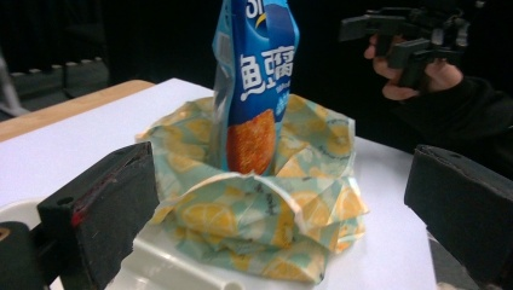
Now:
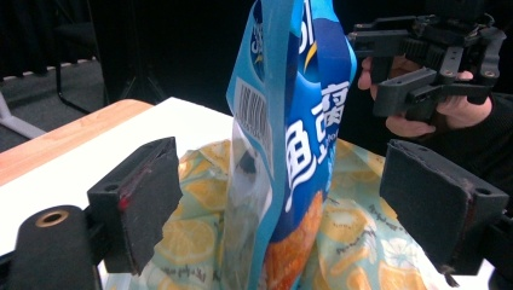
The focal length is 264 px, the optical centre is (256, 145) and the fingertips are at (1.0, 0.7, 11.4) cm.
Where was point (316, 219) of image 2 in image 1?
[269, 132]
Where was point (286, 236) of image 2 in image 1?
[243, 121]
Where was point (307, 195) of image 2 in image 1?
[260, 105]
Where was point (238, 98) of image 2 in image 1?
[218, 43]
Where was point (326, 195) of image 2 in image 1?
[277, 117]
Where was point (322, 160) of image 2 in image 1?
[271, 87]
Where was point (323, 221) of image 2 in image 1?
[280, 147]
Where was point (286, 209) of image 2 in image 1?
[241, 99]
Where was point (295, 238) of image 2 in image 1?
[251, 129]
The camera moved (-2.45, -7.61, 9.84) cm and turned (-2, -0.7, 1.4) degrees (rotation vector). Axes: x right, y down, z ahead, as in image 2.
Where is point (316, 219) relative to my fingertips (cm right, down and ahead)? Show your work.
In image 1: (269, 132)
Lens distortion: small
Without the rotation = (269, 132) rotated by (2, 0.7, -1.4) degrees = (272, 122)
Disparity in y = 122 − 219 = -97 px
Pixels from centre = 122 − 145 = -23 px
Depth = (focal length × move down − pixels from centre × move ahead) / disparity = (264 × (-7.61) − (-23) × 9.84) / (-97) = (-2009.04 − (-226.32)) / (-97) = -1782.72 / (-97) = 18.4 cm
Right of the camera = (x − centre x) × depth / focal length = (316 − 256) × 18.4 / 264 = 4.2 cm
Down from the camera = (y − centre y) × depth / focal length = (219 − 145) × 18.4 / 264 = 5.2 cm
Offset = (right, down, depth) − fingertips = (4.2, 5.2, 18.4) − (1.0, 0.7, 11.4) = (3.2, 4.5, 7.0) cm
If I closed now, would that point be between the fingertips? no
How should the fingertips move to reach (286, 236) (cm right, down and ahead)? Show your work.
In image 1: (243, 121)
Lens distortion: small
Without the rotation = (243, 121) rotated by (2, 0.7, -1.4) degrees = (245, 112)
Disparity in y = 112 − 236 = -124 px
Pixels from centre = 112 − 145 = -33 px
Depth = (focal length × move down − pixels from centre × move ahead) / disparity = (264 × (-7.61) − (-33) × 9.84) / (-124) = (-2009.04 − (-324.72)) / (-124) = -1684.32 / (-124) = 13.6 cm
Right of the camera = (x − centre x) × depth / focal length = (286 − 256) × 13.6 / 264 = 1.5 cm
Down from the camera = (y − centre y) × depth / focal length = (236 − 145) × 13.6 / 264 = 4.7 cm
Offset = (right, down, depth) − fingertips = (1.5, 4.7, 13.6) − (1.0, 0.7, 11.4) = (0.5, 4.0, 2.2) cm
If I closed now, would that point be between the fingertips? no
